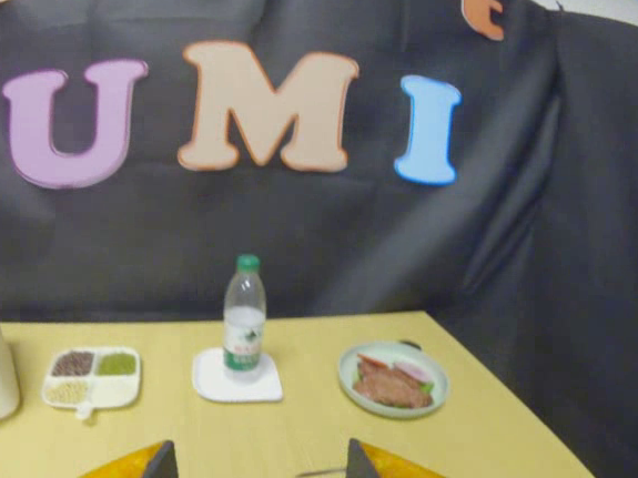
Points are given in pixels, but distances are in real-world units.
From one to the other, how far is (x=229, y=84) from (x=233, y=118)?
0.265 feet

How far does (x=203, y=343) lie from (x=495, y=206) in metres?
0.825

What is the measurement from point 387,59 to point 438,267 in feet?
1.943

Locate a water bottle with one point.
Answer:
(244, 318)

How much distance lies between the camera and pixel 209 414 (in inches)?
17.50

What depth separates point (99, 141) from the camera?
58.2cm

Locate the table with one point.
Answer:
[269, 436]

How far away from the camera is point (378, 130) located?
0.760 m

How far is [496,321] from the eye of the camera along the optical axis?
104.5 cm

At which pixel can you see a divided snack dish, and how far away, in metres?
[92,377], 0.440 metres

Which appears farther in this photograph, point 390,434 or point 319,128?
point 319,128

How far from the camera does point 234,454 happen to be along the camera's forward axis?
37.6 centimetres

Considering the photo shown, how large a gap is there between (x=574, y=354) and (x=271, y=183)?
0.988 m

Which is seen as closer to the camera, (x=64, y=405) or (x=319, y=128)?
(x=64, y=405)

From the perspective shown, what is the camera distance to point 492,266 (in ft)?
3.147

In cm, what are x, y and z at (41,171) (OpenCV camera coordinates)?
(-52.6, -18.6, 55.3)

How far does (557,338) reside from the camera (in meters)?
0.900

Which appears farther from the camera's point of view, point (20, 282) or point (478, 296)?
point (478, 296)

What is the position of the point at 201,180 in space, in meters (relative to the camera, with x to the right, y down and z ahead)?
(-0.222, -0.138, 0.675)

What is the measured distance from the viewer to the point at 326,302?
837mm
